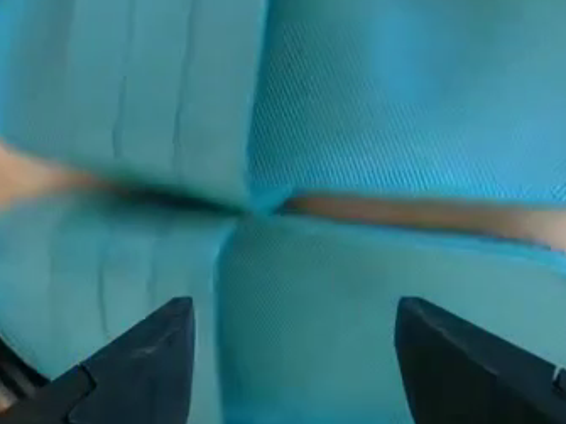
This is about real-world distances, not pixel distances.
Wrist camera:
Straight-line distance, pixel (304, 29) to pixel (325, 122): 34 millimetres.
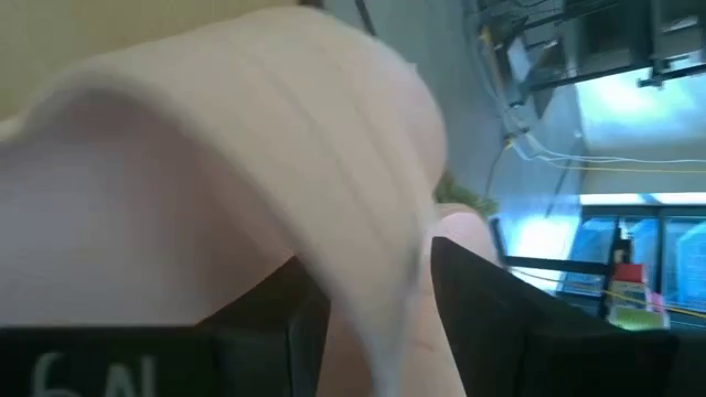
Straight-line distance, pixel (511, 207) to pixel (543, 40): 1444 millimetres.
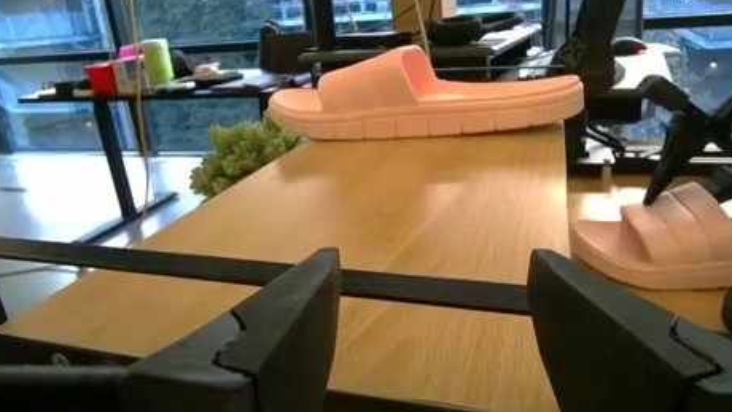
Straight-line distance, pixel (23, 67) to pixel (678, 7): 4701 millimetres.
